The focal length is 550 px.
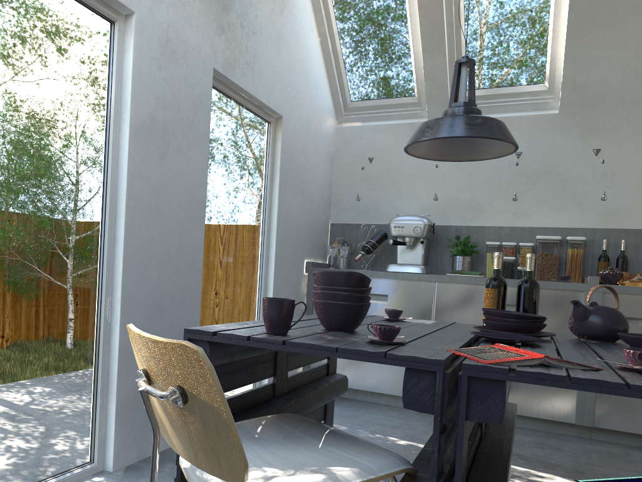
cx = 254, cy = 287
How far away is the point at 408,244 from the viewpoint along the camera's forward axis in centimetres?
442

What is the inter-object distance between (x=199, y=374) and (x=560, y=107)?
166 inches

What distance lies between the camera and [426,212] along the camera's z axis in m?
4.67

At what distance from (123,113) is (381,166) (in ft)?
9.54

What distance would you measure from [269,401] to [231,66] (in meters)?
2.08

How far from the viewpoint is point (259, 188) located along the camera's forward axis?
12.8ft

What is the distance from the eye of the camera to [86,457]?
254 cm

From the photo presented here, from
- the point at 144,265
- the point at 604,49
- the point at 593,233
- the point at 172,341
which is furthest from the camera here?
the point at 593,233

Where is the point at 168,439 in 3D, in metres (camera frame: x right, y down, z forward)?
(-0.23, 0.41, 1.48)

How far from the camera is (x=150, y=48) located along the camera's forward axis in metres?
2.62

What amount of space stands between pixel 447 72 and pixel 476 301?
1820mm

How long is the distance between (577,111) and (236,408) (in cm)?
378

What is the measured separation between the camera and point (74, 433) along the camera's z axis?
2.46 metres

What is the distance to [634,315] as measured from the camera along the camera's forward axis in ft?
11.7

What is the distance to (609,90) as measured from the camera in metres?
3.98

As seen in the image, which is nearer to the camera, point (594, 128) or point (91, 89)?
point (91, 89)

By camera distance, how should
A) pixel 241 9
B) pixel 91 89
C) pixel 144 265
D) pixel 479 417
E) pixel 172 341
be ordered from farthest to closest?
pixel 241 9 → pixel 144 265 → pixel 91 89 → pixel 479 417 → pixel 172 341

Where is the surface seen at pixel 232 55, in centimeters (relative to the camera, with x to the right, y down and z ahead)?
(-11, -140, 331)

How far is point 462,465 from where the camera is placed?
1.34 metres

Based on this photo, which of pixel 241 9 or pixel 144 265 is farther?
pixel 241 9

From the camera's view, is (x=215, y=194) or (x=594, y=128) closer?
(x=215, y=194)

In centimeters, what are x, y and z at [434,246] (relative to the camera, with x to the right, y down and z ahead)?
(154, -35, 463)

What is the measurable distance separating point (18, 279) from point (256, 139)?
2.16 metres
